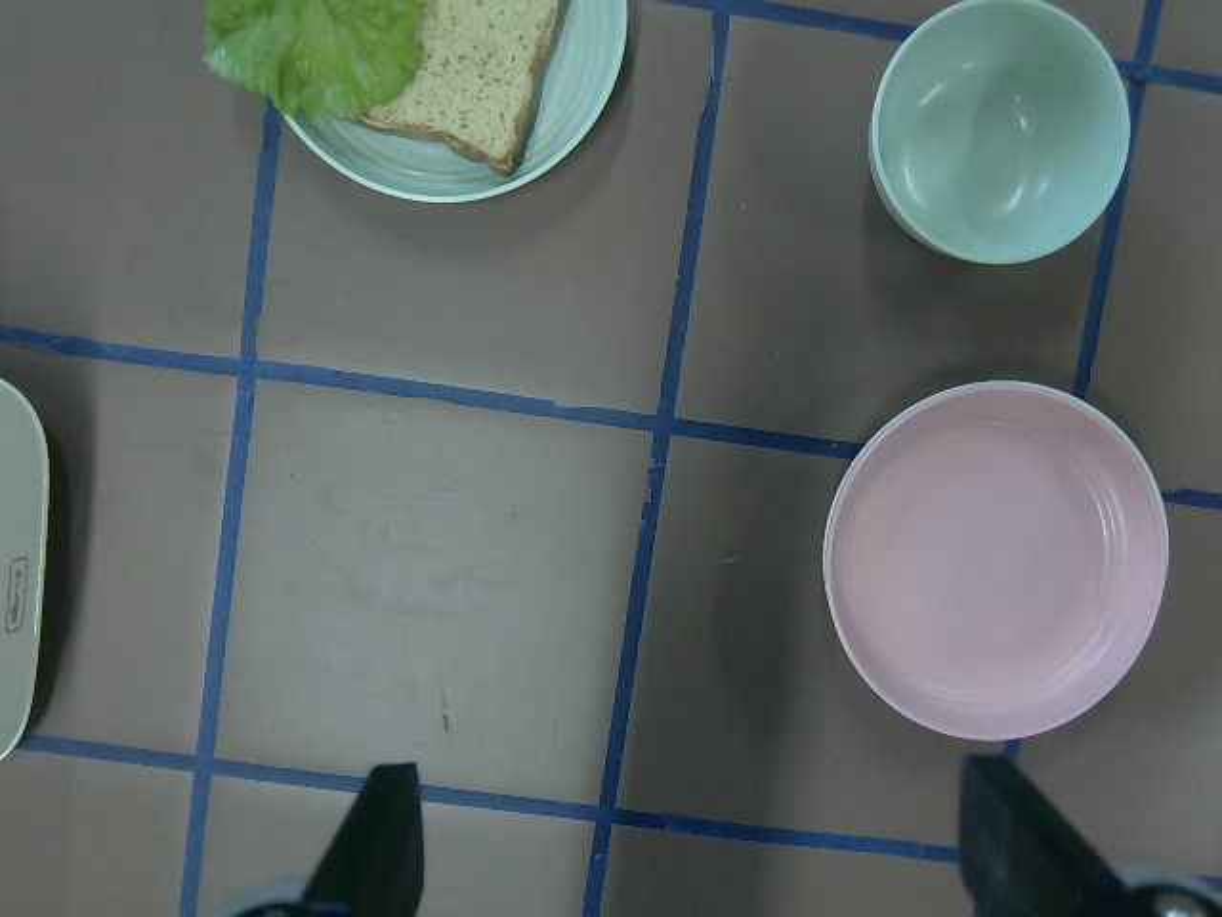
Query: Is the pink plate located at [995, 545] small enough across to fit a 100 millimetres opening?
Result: no
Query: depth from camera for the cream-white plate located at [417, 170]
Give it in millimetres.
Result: 497 millimetres
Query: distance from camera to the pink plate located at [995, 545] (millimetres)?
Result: 529 millimetres
